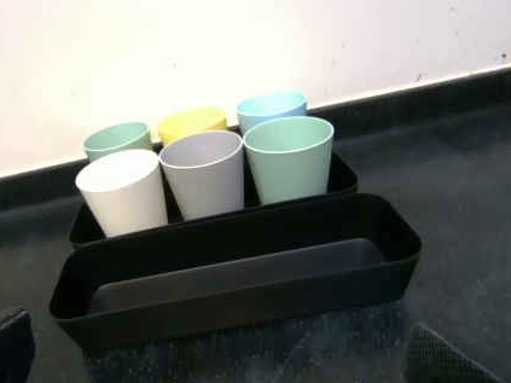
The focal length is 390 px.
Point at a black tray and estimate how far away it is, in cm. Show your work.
Pixel: (353, 273)
Edges: (51, 300), (419, 238)
Apparent span = √((419 - 51)² + (300 - 238)²) = 373 px
Actual span ≈ 26.8 cm
Distance = focal length × actual span / apparent span = 390 × 26.8 / 373 = 28.0 cm
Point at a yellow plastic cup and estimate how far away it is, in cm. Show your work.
Pixel: (199, 120)
Edges: (158, 132), (225, 115)
Apparent span = √((225 - 158)² + (132 - 115)²) = 69 px
Actual span ≈ 7.9 cm
Distance = focal length × actual span / apparent span = 390 × 7.9 / 69 = 44.7 cm
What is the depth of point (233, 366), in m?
0.263
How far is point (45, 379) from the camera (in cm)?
28.6
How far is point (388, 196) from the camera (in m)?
0.388
